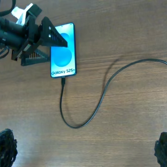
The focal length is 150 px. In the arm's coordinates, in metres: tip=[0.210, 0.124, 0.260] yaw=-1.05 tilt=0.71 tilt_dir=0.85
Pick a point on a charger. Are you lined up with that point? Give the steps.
Charger: pixel (99, 104)
Going straight down, the gripper lands at: (118, 125)
Offset right in the picture ≈ -0.045 m
Offset up in the picture ≈ 0.049 m
Picture right, in the arm's axes = (cos(yaw), sin(yaw)) = (cos(-1.05), sin(-1.05)) = (0.498, -0.867)
Picture up, in the arm's axes = (-sin(yaw), cos(yaw)) = (0.867, 0.498)
Move = offset right * picture right + offset up * picture up = -0.045 * (0.498, -0.867) + 0.049 * (0.867, 0.498) = (0.020, 0.063) m
Target = tip + move = (0.210, 0.124) + (0.020, 0.063) = (0.230, 0.187) m
Length of the move = sqrt(0.020^2 + 0.063^2) = 0.066 m
Lined up (within 0.02 m)? 0.066 >= 0.02, so no
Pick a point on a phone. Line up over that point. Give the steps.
Phone: pixel (63, 51)
Going straight down, the gripper lands at: (118, 125)
Offset right in the picture ≈ -0.145 m
Offset up in the picture ≈ 0.198 m
Picture right, in the arm's axes = (cos(yaw), sin(yaw)) = (cos(-1.05), sin(-1.05)) = (0.498, -0.867)
Picture up, in the arm's axes = (-sin(yaw), cos(yaw)) = (0.867, 0.498)
Move = offset right * picture right + offset up * picture up = -0.145 * (0.498, -0.867) + 0.198 * (0.867, 0.498) = (0.099, 0.224) m
Target = tip + move = (0.210, 0.124) + (0.099, 0.224) = (0.309, 0.348) m
Length of the move = sqrt(0.099^2 + 0.224^2) = 0.245 m
Already lined up (within 0.02 m)? 0.245 >= 0.02, so no
